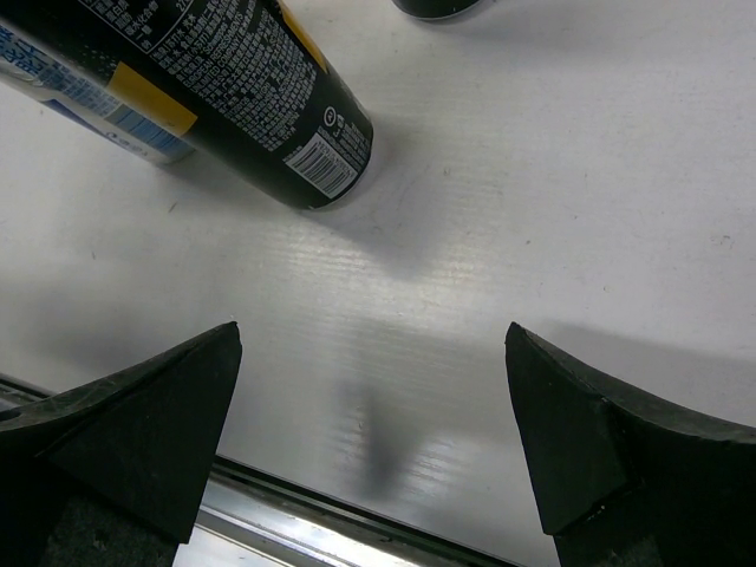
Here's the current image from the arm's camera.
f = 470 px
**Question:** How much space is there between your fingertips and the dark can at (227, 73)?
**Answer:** I'd put it at 88 mm.

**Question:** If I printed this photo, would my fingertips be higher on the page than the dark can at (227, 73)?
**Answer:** No.

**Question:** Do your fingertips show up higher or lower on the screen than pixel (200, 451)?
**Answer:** The fingertips are higher in the picture.

